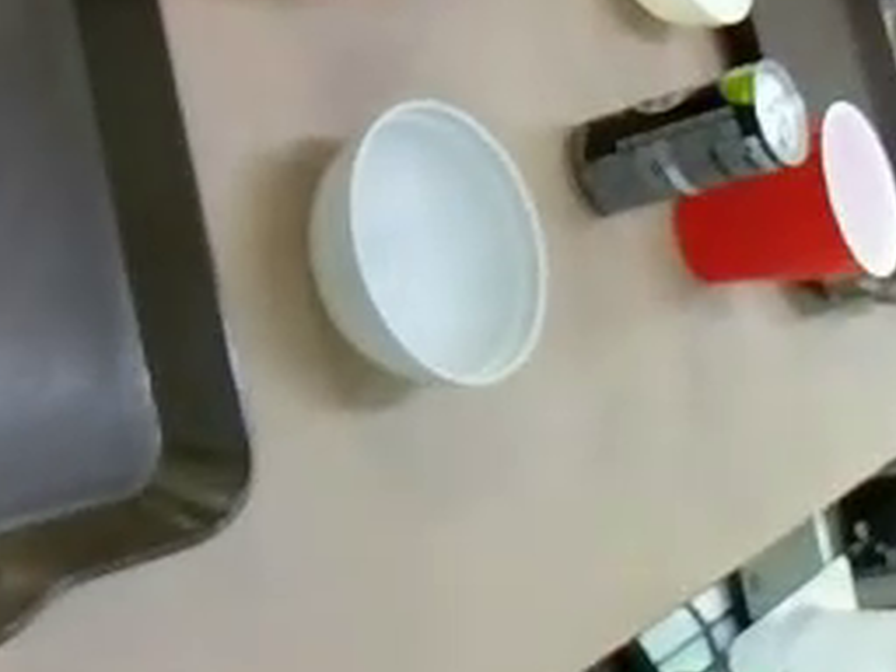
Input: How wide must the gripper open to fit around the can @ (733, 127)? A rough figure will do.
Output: It measures about 46 mm.
